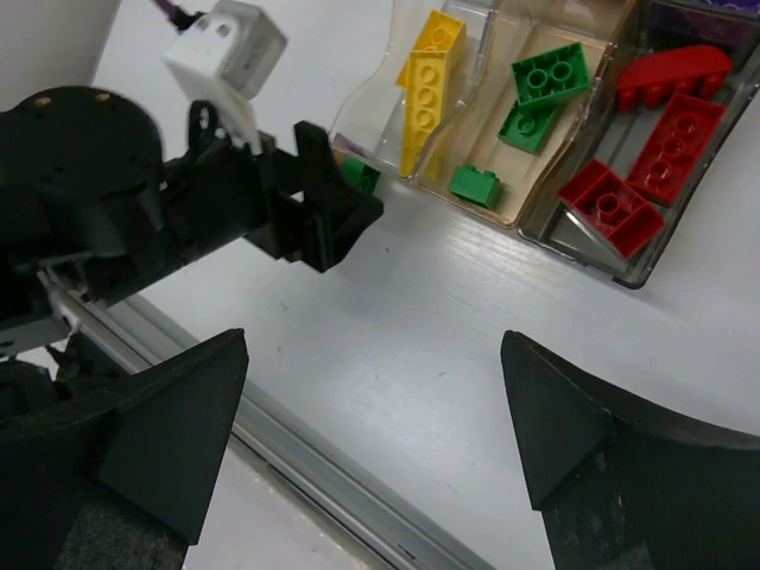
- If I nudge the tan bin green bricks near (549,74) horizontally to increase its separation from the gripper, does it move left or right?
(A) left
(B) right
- B
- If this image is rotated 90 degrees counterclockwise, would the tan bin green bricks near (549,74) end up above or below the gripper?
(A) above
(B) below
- A
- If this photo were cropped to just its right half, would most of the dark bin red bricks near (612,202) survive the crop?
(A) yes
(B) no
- A
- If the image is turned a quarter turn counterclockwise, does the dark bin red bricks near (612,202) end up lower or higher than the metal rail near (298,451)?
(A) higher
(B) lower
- A
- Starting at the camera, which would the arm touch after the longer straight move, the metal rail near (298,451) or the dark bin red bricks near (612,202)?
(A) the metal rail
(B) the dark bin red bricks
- A
